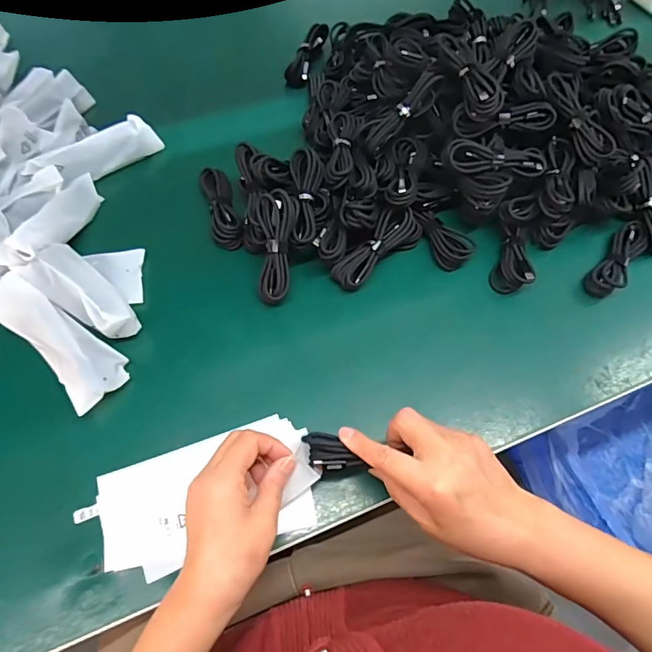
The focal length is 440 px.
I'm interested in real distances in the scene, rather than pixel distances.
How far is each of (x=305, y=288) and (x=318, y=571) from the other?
0.27 m

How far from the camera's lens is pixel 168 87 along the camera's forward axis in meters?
0.61

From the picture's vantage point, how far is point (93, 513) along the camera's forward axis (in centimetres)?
36.5

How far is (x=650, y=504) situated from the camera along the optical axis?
3.620ft

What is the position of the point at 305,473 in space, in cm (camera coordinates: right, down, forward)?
(-1.6, 11.8, 35.4)

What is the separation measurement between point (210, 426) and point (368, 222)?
0.25 m

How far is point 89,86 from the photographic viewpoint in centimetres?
59.2

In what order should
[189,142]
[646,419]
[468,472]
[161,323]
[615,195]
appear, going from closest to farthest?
[468,472] < [161,323] < [615,195] < [189,142] < [646,419]

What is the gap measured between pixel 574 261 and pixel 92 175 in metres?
0.57

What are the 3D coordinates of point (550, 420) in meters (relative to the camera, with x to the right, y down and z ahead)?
(0.214, 0.090, 0.421)

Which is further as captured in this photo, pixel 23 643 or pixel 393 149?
pixel 393 149

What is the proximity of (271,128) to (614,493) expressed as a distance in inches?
46.82

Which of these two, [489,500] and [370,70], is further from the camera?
[370,70]

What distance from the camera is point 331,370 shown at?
0.43 m

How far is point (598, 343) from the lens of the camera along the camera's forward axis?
463 millimetres

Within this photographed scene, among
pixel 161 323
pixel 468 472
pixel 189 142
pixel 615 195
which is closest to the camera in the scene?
pixel 468 472

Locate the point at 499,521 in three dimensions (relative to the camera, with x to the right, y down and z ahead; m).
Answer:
(0.121, 0.136, 0.307)

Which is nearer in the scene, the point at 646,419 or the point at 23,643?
the point at 23,643

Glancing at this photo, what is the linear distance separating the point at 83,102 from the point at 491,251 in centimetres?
55.1

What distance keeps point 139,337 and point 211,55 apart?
0.49 m

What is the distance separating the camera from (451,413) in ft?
1.37

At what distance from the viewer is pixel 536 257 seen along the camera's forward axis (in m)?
0.51

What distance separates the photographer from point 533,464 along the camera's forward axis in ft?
3.39
